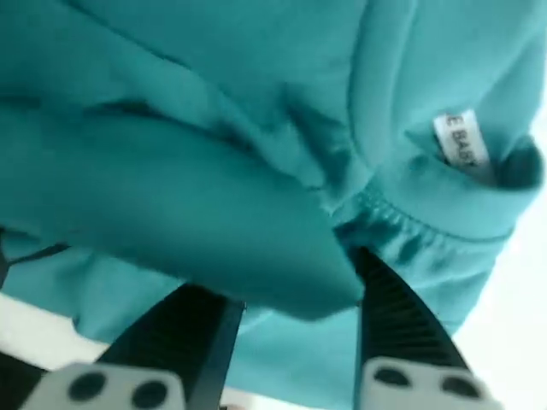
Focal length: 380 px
Along the camera's viewing axis, the point at (x=37, y=93) is 10 cm out.
The distance from the camera to the point at (x=141, y=395) is 7 cm.
Along the optical axis, the point at (x=2, y=273) is offset behind the point at (x=483, y=395) by 6 cm.
The point at (x=57, y=346) has a depth from the camera of 20 cm.
The depth of the point at (x=112, y=389) is 7 cm.
The estimated depth of the point at (x=420, y=335) from the camera is 9 cm.
